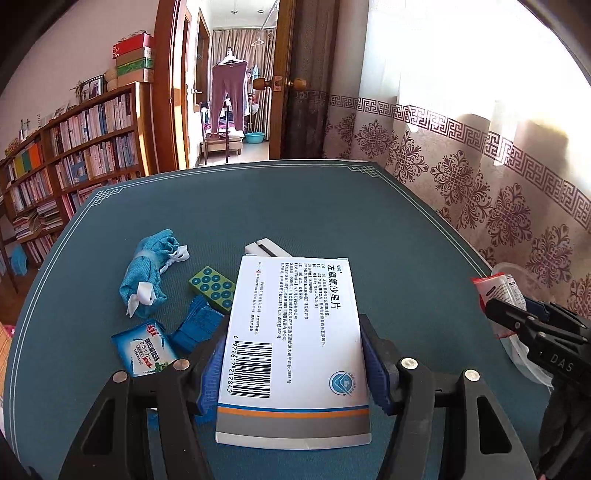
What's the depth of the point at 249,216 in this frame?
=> About 33.6 centimetres.
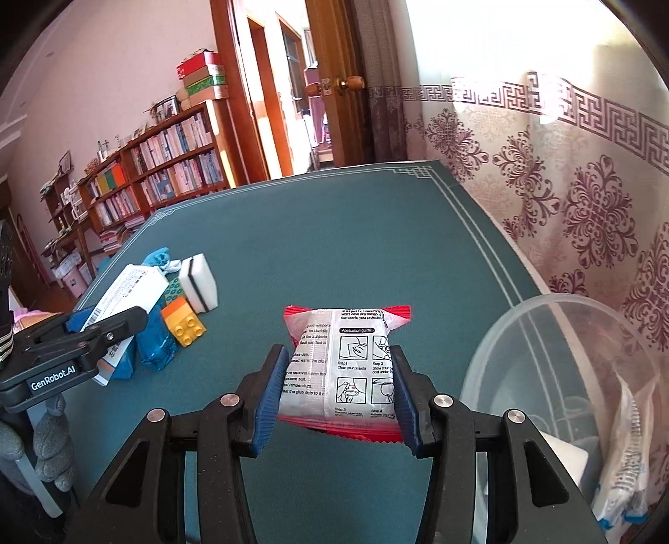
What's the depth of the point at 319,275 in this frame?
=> About 28.3 centimetres.
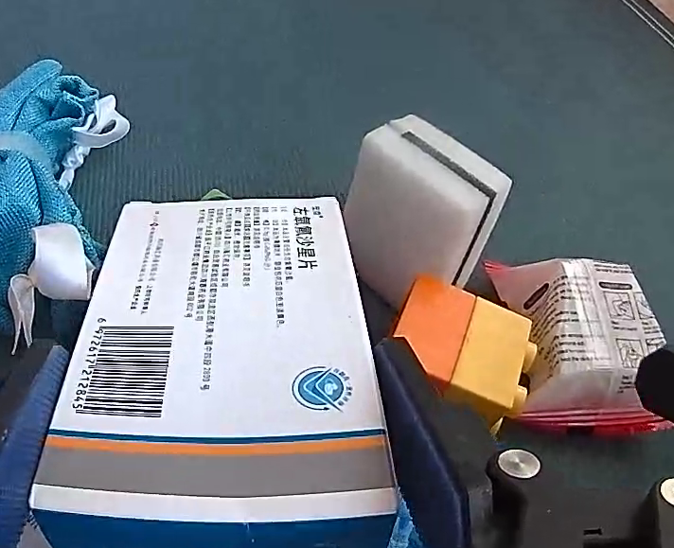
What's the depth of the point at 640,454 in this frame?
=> About 18.0 centimetres.
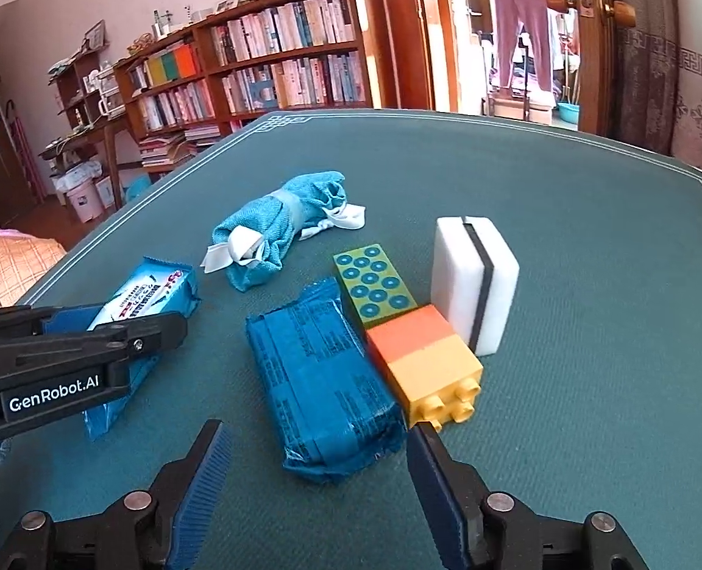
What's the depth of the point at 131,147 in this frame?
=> About 208.6 centimetres.
